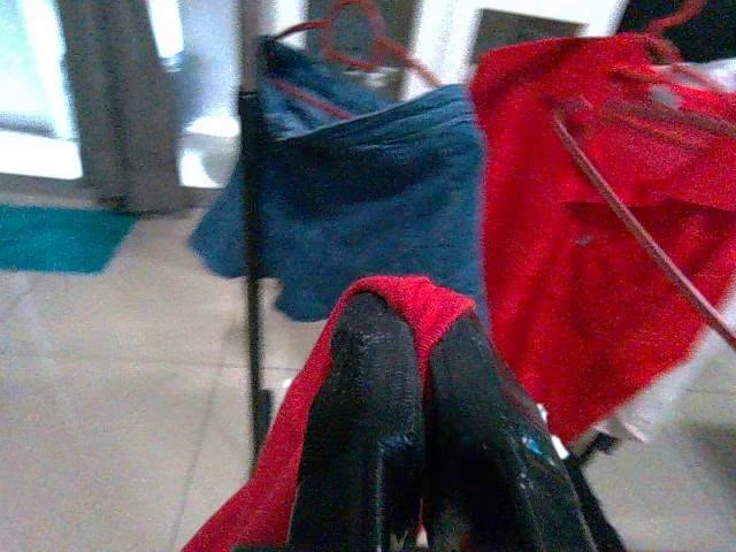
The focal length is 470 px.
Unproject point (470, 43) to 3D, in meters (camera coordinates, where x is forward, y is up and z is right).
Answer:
(1.012, 0.506, 0.209)

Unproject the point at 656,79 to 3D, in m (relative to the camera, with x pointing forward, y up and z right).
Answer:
(0.502, 0.212, 0.304)

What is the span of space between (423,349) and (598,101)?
0.564m

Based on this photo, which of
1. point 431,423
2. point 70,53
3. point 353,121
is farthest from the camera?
point 70,53

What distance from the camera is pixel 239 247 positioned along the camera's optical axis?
0.638 metres

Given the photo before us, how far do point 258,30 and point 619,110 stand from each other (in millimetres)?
401

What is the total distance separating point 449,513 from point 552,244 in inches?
23.76

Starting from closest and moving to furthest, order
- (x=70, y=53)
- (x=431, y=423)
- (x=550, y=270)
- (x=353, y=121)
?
(x=431, y=423) → (x=353, y=121) → (x=550, y=270) → (x=70, y=53)

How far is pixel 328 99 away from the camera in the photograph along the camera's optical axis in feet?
1.844

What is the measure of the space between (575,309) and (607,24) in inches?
30.43

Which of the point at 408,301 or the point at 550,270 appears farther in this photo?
the point at 550,270

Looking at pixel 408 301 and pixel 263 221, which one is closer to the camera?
pixel 408 301

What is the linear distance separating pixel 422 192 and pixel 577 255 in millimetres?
261

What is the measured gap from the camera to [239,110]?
49.4 cm

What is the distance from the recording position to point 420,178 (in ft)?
1.547

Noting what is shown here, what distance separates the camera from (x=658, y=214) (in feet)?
1.754

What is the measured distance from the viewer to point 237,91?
1.598 feet

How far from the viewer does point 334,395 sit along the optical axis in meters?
0.064

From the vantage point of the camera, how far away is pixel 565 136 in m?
0.552

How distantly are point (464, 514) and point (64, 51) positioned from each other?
4.752 feet

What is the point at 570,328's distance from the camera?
2.157 ft

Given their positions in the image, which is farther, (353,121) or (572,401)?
(572,401)

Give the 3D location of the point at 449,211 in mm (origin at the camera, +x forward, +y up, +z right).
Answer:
(468, 64, 74)
